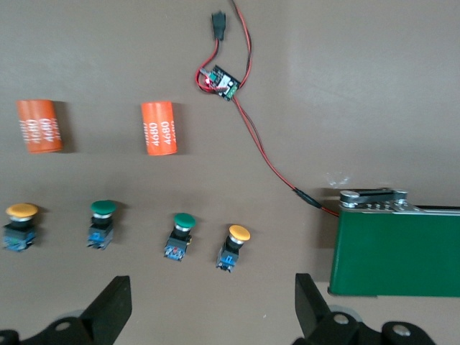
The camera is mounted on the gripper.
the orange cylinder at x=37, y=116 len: 8 cm.
